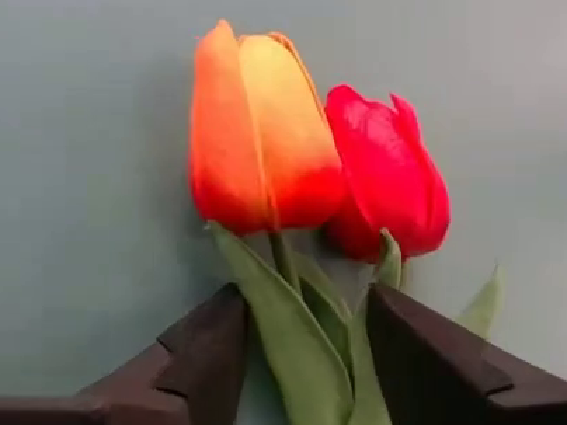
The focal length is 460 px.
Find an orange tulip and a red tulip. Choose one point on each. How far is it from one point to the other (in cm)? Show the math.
Orange tulip: at (254, 126), depth ≈ 8.6 cm
Red tulip: at (386, 176), depth ≈ 10.0 cm
Offset in the image plane ≈ 3.0 cm
Depth offset = 10.0 - 8.6 = 1.4 cm
Distance = sqrt(offset in the image plane^2 + depth offset^2) = sqrt(3.0^2 + 1.4^2) = 3.3 cm
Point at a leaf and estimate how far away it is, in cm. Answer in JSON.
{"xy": [386, 258], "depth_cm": 10.2}
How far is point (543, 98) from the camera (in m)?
0.175
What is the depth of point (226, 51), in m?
0.088
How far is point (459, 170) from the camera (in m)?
0.147
